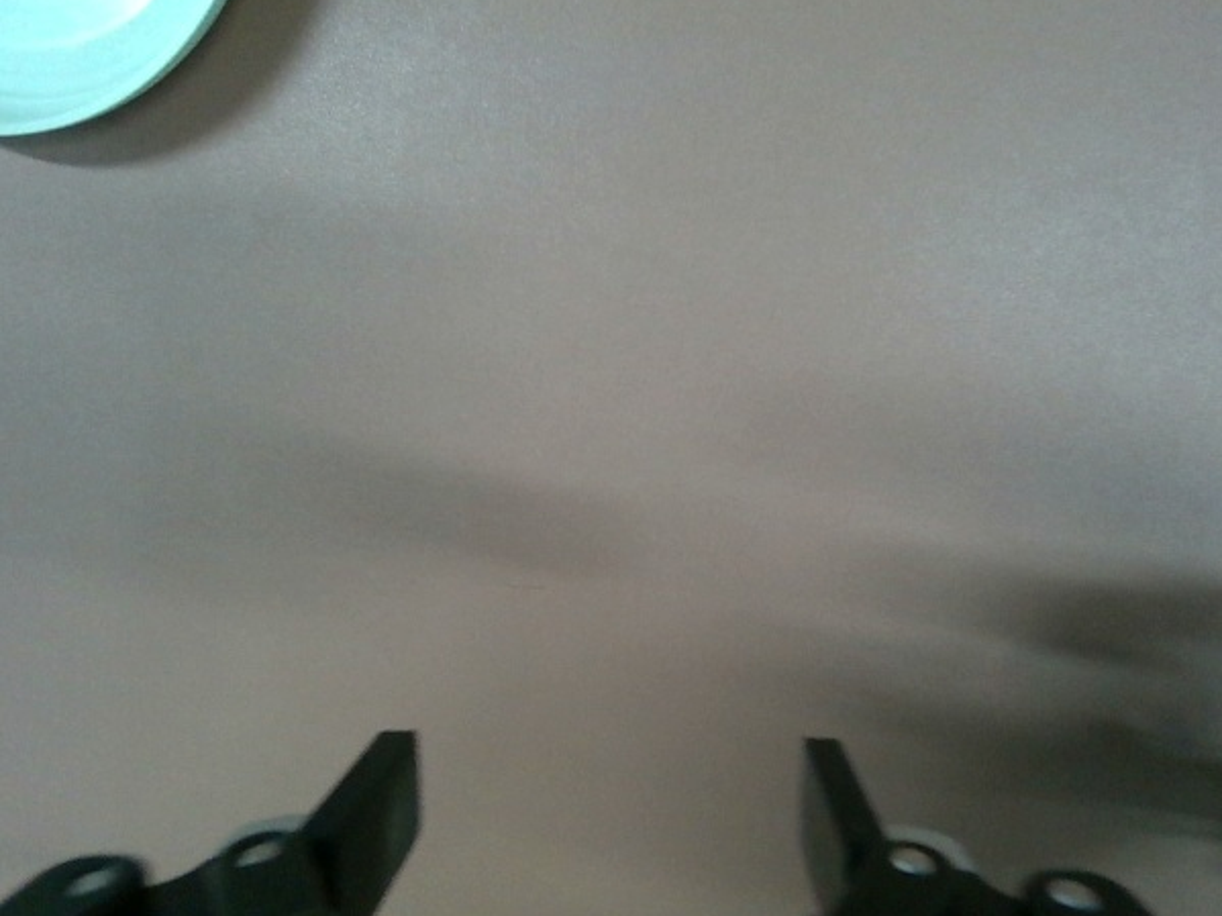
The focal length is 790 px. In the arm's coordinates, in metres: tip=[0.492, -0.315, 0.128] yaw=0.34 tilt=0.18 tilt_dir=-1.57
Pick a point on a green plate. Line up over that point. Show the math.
Green plate: pixel (84, 41)
Spot straight below the gripper: (652, 562)
Gap right in the picture ≈ -0.172 m
Gap up in the picture ≈ 0.179 m
Picture right, in the arm's axes = (cos(yaw), sin(yaw)) = (cos(0.34), sin(0.34)) = (0.943, 0.333)
Picture up, in the arm's axes = (-sin(yaw), cos(yaw)) = (-0.333, 0.943)
Move = gap right × picture right + gap up × picture up = -0.172 × (0.943, 0.333) + 0.179 × (-0.333, 0.943) = (-0.222, 0.112) m
New position = tip + move = (0.492, -0.315) + (-0.222, 0.112) = (0.270, -0.203) m
Length of the move = √((-0.222)² + 0.112²) = 0.249 m
Lined up before moving (within 0.02 m)? 0.249 ≥ 0.02, so no
